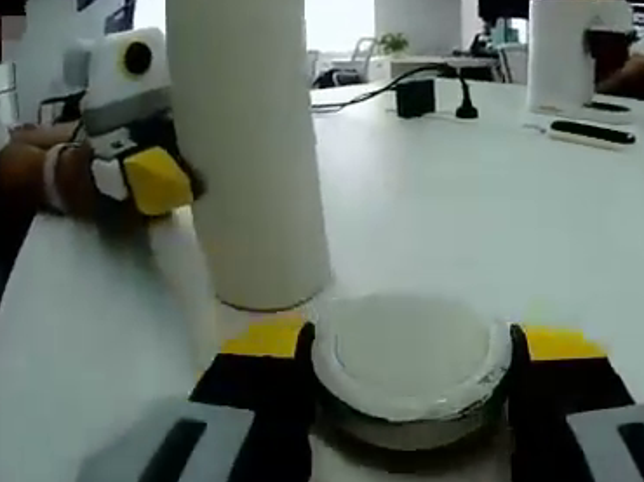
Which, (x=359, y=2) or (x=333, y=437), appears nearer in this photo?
(x=333, y=437)

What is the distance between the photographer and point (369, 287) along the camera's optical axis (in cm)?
18.9

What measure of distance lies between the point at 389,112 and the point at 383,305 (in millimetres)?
573

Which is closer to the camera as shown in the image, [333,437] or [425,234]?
[333,437]

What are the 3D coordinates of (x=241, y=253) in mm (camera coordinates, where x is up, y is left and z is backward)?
(-7, 37, -166)

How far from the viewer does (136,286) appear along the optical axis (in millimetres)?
207

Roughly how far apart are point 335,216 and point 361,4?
242.60 inches

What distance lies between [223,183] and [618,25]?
2.048 ft

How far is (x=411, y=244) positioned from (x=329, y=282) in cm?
6.0

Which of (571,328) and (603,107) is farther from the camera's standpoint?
(603,107)

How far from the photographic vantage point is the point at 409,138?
1.468 feet

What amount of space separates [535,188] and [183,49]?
10.76 inches

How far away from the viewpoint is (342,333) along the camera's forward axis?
0.10 meters

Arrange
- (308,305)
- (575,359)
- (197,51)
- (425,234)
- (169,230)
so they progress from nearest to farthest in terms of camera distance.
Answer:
(575,359), (197,51), (308,305), (425,234), (169,230)

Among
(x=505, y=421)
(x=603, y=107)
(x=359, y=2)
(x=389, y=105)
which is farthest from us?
(x=359, y=2)

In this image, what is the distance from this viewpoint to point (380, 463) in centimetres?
10.2

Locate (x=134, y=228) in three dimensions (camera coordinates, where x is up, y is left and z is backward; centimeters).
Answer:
(0.2, 15.7, -27.9)

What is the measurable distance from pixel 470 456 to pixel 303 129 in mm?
141

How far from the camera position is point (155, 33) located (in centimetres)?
21.2

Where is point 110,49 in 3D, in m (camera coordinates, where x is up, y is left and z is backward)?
(0.114, 0.152, -0.194)

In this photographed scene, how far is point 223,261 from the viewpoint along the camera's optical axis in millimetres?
172

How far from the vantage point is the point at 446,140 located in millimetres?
425

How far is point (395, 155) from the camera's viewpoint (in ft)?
1.25
